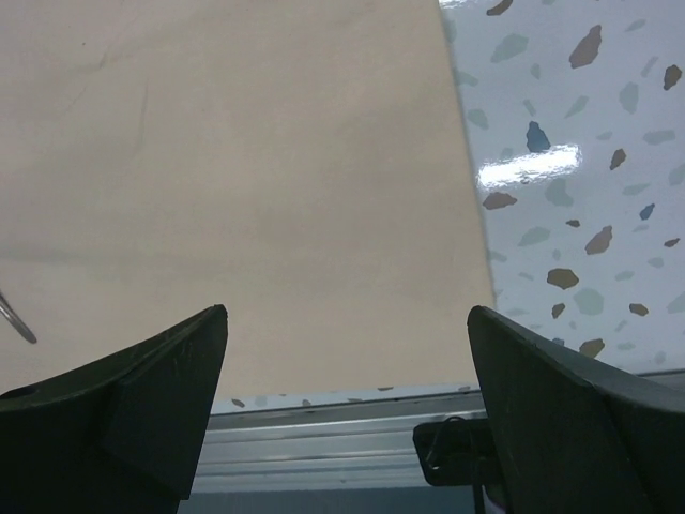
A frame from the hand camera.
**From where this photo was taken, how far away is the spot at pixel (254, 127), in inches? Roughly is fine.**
11 inches

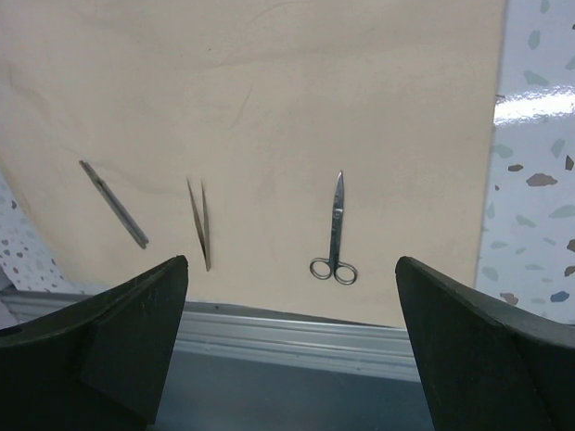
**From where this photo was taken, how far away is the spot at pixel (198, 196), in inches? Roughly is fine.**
16 inches

